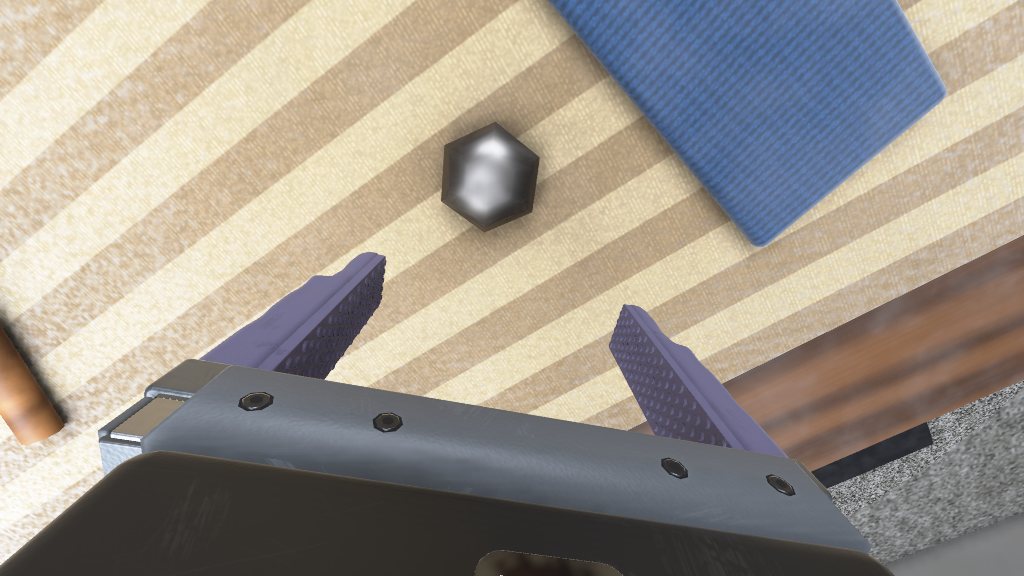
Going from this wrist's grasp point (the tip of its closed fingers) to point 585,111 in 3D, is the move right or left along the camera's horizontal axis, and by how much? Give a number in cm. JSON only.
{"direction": "right", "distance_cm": 4.5}

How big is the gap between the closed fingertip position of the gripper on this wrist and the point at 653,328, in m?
0.07

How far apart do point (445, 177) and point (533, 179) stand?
0.05 m

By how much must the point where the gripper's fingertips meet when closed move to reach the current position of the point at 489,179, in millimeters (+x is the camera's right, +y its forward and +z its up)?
(-8, 25, 65)

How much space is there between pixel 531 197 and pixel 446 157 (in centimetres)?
5.1

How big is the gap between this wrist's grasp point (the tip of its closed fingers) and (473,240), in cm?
7.2

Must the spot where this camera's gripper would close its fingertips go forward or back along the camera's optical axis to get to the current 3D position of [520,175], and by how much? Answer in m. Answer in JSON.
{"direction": "forward", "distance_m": 0.026}

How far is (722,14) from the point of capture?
0.635ft

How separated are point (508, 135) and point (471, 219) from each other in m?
0.05

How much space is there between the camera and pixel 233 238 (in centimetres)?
24.1

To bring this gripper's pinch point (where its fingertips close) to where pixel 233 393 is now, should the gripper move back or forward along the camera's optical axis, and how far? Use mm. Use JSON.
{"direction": "back", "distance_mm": 122}

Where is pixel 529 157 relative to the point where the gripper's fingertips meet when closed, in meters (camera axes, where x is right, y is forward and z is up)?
(0.014, 0.027, 0.077)

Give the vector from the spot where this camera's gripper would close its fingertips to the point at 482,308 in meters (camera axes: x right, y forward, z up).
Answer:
(-0.015, 0.075, -0.006)

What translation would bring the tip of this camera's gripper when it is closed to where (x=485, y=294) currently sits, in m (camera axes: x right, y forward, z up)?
(-0.013, 0.072, 0.003)

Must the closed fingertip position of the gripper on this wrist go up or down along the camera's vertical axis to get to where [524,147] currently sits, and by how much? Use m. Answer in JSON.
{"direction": "up", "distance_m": 0.083}

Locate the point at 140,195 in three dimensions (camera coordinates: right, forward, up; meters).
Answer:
(-0.217, 0.231, 0.054)

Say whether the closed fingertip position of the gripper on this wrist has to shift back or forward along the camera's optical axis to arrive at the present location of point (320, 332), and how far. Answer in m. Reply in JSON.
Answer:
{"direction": "back", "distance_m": 0.075}

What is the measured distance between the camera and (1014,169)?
234 millimetres

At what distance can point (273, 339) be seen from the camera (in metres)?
0.10

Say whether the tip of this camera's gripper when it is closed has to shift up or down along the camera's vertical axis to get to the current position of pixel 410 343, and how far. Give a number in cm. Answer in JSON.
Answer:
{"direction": "down", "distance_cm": 3.0}
